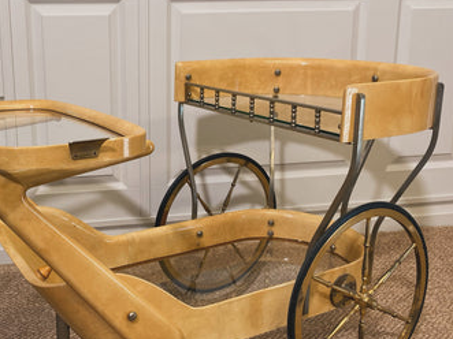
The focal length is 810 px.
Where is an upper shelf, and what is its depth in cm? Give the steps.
Pixel: (314, 95)
Endpoints: (177, 84), (434, 103)
Size in the image = √((434 − 177)² + (103 − 84)²) = 258 px
Physical size ≈ 41.4 cm
Distance = focal length × physical size / size in the image = 810 × 41.4 / 258 = 130.0 cm
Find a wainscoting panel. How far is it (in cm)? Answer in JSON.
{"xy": [81, 67], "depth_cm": 156.7}
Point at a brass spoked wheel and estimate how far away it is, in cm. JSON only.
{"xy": [357, 298], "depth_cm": 117.2}
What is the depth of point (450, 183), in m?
1.790
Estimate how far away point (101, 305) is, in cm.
103.4
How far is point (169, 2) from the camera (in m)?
1.576
